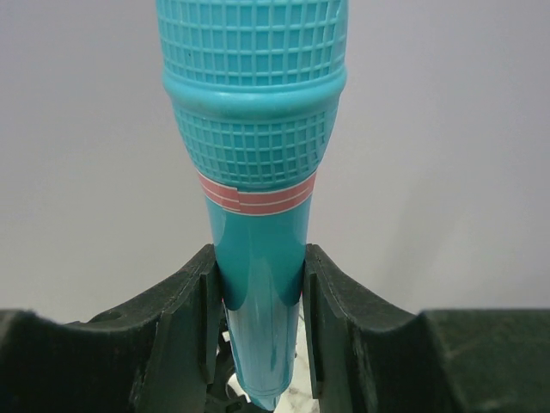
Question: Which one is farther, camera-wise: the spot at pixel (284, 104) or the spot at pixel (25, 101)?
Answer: spot at pixel (25, 101)

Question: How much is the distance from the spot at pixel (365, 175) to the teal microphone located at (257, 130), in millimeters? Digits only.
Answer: 310

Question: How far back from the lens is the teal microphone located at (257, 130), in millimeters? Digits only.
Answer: 76

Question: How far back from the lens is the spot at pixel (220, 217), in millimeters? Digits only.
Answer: 99

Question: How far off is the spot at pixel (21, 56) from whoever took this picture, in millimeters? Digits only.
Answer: 238

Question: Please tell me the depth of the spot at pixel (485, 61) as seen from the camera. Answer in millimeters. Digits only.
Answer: 240

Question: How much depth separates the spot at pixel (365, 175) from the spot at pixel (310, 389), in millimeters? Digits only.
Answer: 140

